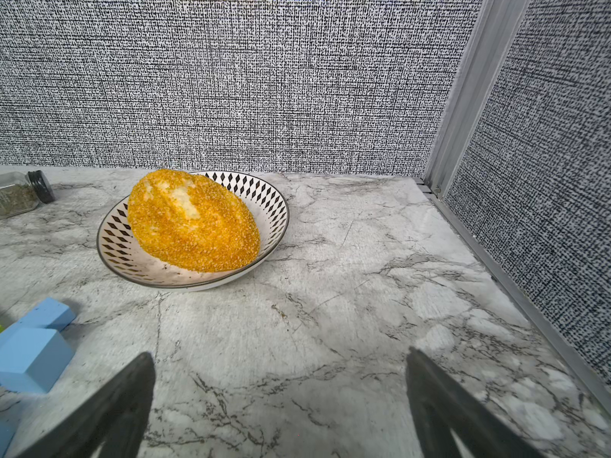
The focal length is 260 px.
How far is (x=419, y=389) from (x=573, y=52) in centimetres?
40.7

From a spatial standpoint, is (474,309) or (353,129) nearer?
(474,309)

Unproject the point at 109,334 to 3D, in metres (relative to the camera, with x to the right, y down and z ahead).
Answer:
(-0.171, 0.086, 0.209)

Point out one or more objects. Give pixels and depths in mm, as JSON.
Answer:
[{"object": "patterned bowl", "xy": [269, 199], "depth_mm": 332}, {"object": "bread roll", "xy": [194, 220], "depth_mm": 231}]

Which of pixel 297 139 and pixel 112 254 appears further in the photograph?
pixel 297 139

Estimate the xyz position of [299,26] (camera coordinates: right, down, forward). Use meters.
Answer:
(-0.010, -0.269, 0.358)

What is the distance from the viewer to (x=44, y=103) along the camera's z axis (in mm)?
399

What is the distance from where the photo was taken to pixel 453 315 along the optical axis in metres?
0.259

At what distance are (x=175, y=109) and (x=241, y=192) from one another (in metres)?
0.194

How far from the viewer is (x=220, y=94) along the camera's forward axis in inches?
15.69

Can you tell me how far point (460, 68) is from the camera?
1.290 ft

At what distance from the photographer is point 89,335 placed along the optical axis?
207 mm

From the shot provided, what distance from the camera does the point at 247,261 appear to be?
25.2 centimetres

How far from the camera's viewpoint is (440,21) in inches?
14.21

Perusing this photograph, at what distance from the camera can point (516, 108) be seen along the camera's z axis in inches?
14.67

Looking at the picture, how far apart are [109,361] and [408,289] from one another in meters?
0.279

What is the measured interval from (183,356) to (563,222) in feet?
1.370

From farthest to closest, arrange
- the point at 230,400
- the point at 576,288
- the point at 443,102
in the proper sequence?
the point at 443,102 > the point at 576,288 > the point at 230,400
